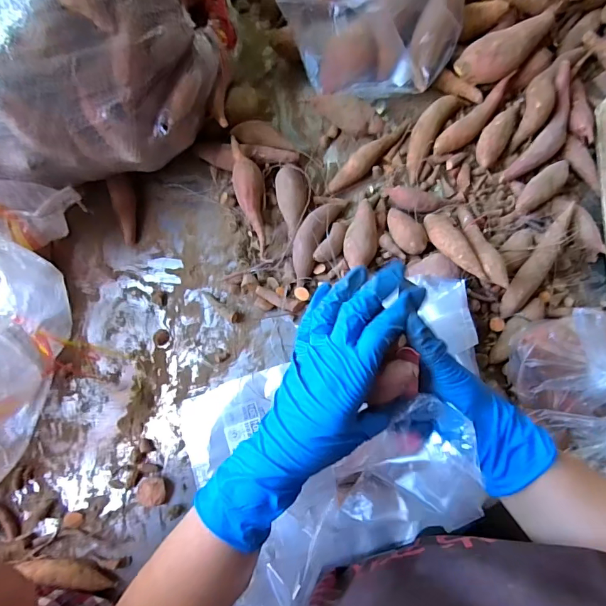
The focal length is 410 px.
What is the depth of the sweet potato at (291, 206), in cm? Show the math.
Edge pixels: (291, 163), (291, 240)
Actual span ≈ 9.5 cm
Span in the image = 240 − 163 = 77 px
Distance = focal length × actual span / span in the image = 410 × 9.5 / 77 = 50.6 cm
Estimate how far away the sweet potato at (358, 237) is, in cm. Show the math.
Edge pixels: (363, 198), (363, 266)
Actual span ≈ 8.0 cm
Span in the image = 266 − 198 = 68 px
Distance = focal length × actual span / span in the image = 410 × 8.0 / 68 = 48.2 cm
